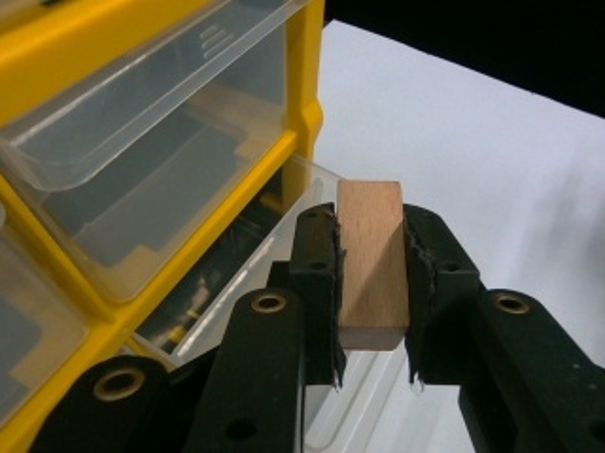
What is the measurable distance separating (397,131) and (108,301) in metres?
0.32

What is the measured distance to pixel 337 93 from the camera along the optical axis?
0.42 m

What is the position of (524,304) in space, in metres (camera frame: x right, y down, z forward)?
(0.038, 0.013, 0.068)

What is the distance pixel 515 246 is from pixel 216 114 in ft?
0.88

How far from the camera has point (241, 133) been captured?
172mm

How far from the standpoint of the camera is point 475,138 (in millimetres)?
391

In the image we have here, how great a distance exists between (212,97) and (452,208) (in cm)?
25.2

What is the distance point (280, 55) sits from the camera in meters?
0.17

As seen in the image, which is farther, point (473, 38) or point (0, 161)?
point (473, 38)

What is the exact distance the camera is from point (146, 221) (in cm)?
14.3

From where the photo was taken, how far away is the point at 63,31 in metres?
0.09

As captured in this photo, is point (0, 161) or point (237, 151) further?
point (237, 151)

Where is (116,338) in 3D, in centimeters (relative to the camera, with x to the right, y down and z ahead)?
(-6.6, 4.0, 14.9)

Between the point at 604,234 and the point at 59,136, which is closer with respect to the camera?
the point at 59,136

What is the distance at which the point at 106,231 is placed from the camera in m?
0.13

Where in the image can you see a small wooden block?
[371, 259]

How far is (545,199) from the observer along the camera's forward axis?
1.145ft

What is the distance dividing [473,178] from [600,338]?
159 mm
